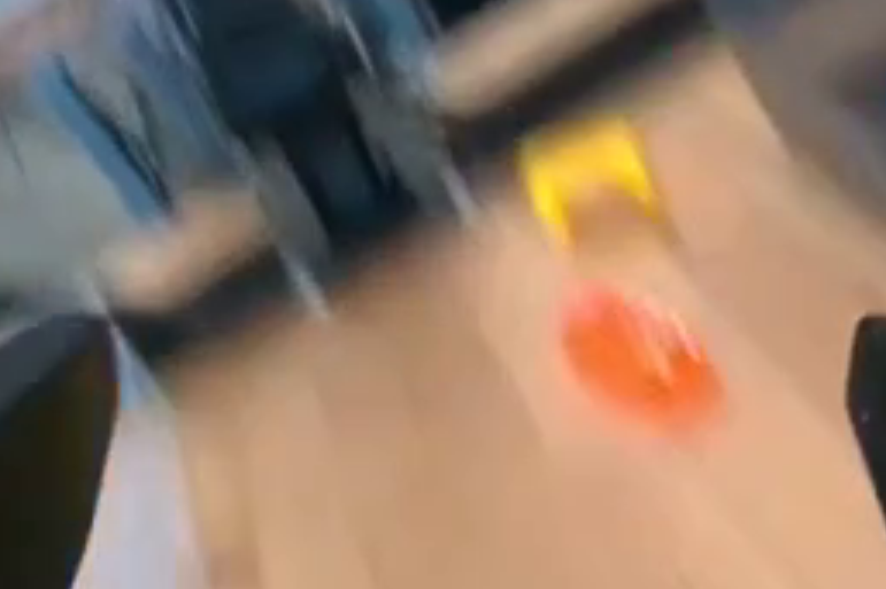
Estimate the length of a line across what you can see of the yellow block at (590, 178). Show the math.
Physical span ≈ 6.7 cm
Edge pixels: (527, 196), (647, 164)
Span in the image = sqrt((647 - 527)^2 + (196 - 164)^2) = 124 px
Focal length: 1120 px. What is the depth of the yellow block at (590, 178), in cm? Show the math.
Distance = focal length * physical span / span in the image = 1120 * 6.7 / 124 = 60.5 cm
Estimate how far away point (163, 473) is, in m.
0.600
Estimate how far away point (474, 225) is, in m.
0.661
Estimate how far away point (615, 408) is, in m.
0.482
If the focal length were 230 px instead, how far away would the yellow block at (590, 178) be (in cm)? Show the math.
Distance = focal length * physical span / span in the image = 230 * 6.7 / 124 = 12.4 cm
